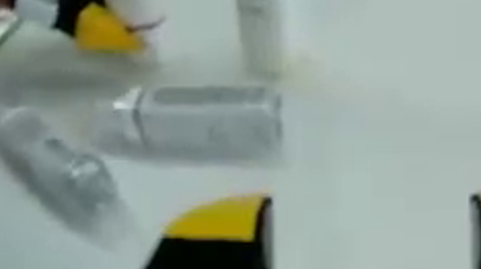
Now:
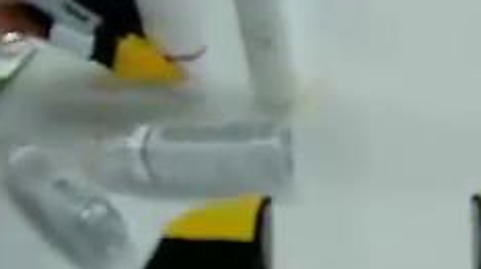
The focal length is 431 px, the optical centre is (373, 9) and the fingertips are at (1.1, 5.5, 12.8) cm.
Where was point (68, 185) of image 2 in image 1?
[60, 144]
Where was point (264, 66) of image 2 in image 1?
[255, 35]
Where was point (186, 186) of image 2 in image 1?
[177, 149]
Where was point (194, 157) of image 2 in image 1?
[185, 120]
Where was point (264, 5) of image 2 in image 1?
out of view
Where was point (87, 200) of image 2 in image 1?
[78, 158]
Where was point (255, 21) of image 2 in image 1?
out of view
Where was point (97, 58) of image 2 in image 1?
[60, 26]
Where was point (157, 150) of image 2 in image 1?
[149, 113]
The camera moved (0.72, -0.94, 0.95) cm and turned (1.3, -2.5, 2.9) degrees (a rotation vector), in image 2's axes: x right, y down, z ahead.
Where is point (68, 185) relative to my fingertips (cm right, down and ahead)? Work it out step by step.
Same point in image 1: (60, 144)
Lens distortion: too large to triangulate
Depth by eye: about 17.0 cm
Right of the camera: about -16.0 cm
Down from the camera: about 9.3 cm
From the fingertips = (right, down, depth) - fingertips = (-16.0, 9.3, 17.0) - (1.1, 5.5, 12.8) = (-17.1, 3.8, 4.2) cm
Between the fingers? no
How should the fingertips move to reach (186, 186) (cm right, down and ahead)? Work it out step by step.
Same point in image 1: (177, 149)
Lens distortion: too large to triangulate
Depth by eye: about 22.2 cm
Right of the camera: about -11.1 cm
Down from the camera: about 10.5 cm
From the fingertips = (right, down, depth) - fingertips = (-11.1, 10.5, 22.2) - (1.1, 5.5, 12.8) = (-12.2, 5.0, 9.4) cm
Between the fingers? no
